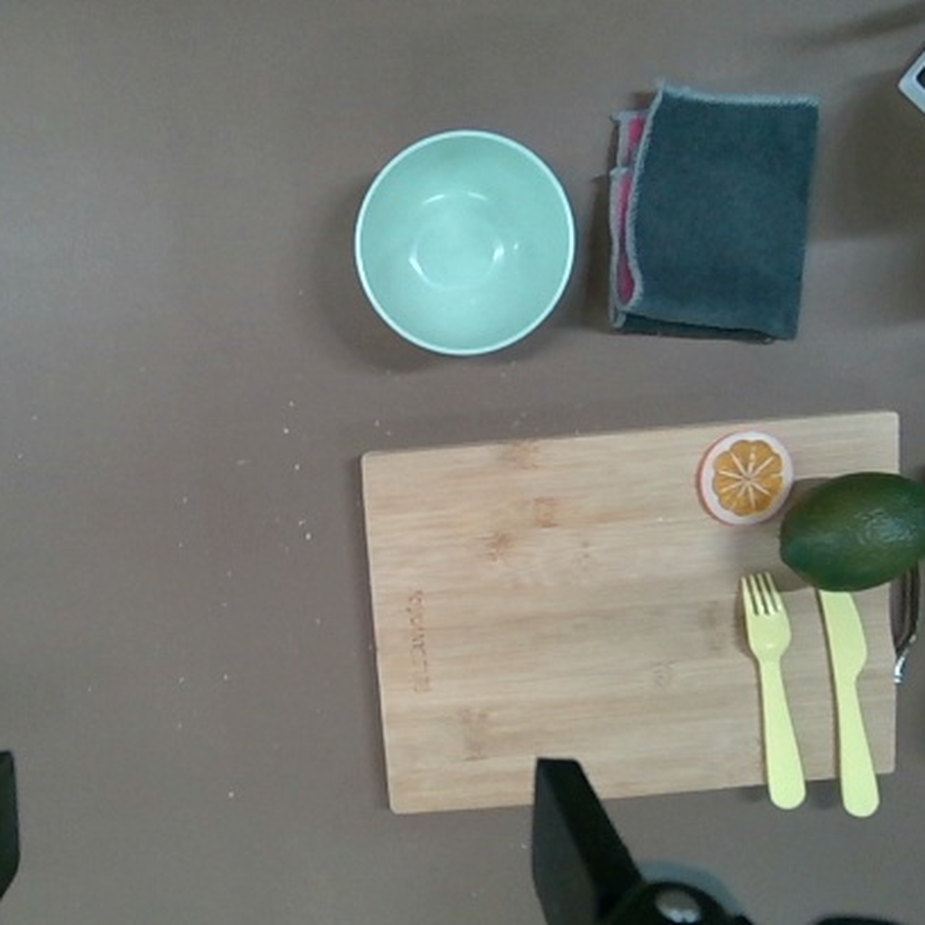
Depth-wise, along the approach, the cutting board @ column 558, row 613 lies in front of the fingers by 37.4 cm.
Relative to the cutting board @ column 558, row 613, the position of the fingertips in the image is lower.
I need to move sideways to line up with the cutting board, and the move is 15.0 cm right.
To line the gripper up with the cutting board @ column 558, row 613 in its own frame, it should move 15.0 cm right and 8.0 cm down.
